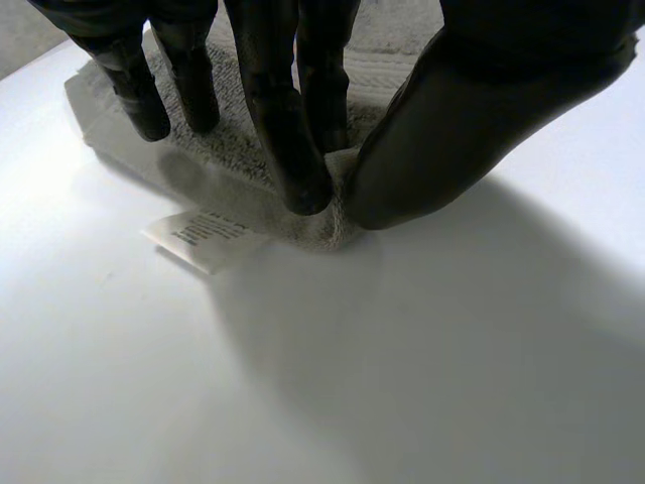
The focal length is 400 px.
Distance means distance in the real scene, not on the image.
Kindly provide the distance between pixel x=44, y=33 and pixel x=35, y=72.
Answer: 4.5in
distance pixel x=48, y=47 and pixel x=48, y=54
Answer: 1.3in
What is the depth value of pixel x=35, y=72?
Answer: 21.9in
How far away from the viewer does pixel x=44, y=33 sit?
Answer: 24.4in
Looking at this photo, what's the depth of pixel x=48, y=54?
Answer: 24.0in
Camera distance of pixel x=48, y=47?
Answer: 24.8in
